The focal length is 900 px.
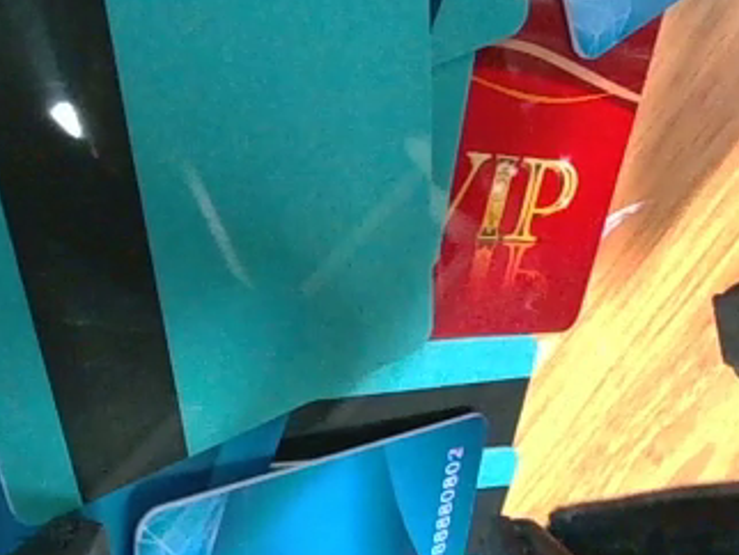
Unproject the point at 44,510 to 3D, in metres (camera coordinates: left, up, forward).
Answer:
(0.033, -0.024, 0.090)

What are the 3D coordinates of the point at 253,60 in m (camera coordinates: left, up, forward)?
(0.011, 0.021, 0.085)

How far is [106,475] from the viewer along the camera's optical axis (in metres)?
0.092

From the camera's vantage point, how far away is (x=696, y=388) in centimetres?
16.7

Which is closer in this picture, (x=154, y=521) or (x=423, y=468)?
(x=154, y=521)

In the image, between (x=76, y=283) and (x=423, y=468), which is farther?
(x=423, y=468)

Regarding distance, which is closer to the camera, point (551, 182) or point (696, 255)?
point (551, 182)

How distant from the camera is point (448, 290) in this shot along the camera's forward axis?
118mm

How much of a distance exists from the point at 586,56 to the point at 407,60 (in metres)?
0.032

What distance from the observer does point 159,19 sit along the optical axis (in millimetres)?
77

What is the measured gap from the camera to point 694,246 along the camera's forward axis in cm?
15.1

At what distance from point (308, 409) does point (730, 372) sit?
0.317 ft

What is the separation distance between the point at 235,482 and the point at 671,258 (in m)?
0.081

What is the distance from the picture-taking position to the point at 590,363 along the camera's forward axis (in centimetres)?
14.5

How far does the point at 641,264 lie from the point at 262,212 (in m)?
0.074

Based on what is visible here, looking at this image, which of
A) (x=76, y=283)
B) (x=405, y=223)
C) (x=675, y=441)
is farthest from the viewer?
(x=675, y=441)

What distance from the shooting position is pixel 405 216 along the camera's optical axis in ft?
0.345

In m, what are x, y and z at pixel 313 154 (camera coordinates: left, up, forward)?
(0.006, 0.013, 0.094)

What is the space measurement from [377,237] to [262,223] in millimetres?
16

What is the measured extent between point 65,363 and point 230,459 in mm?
27

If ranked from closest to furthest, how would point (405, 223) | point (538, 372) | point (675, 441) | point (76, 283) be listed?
point (76, 283) < point (405, 223) < point (538, 372) < point (675, 441)

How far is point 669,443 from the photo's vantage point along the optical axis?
16.7cm

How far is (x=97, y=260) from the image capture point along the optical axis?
8.3 cm
